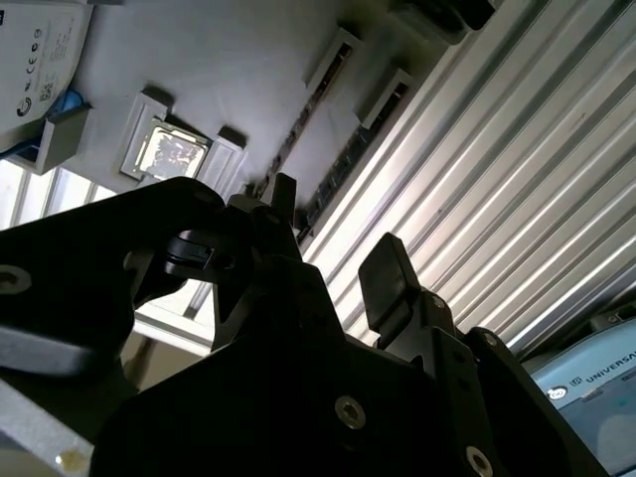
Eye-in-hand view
Can you see whether the spot at [232, 325] or the spot at [578, 372] is farther from the camera?
Answer:
spot at [578, 372]
The spot at [441, 138] farther than the spot at [246, 43] by (cm)? A rough figure will do.
Answer:
4
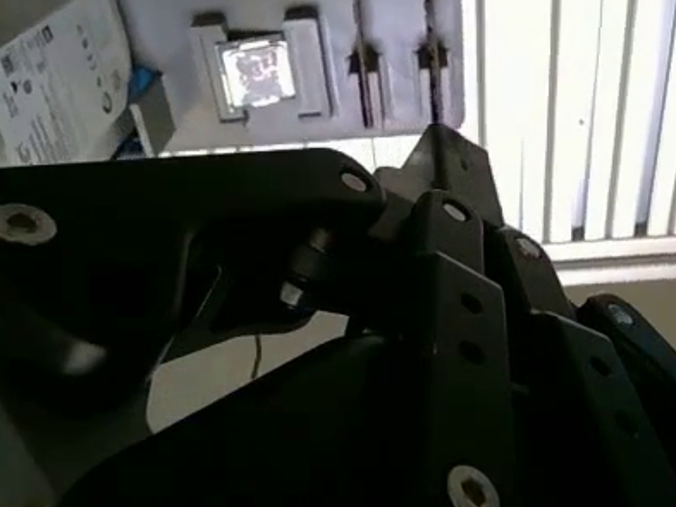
Can you see whether the spot at [320, 270] or the spot at [136, 416] is farther from the camera?
Answer:
spot at [320, 270]
